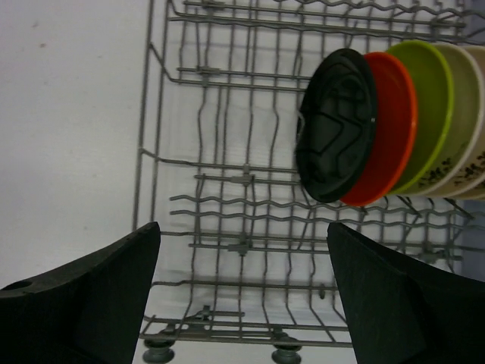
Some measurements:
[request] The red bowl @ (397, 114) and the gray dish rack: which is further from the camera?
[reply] the gray dish rack
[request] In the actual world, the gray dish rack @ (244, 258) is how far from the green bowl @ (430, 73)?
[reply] 26.5 cm
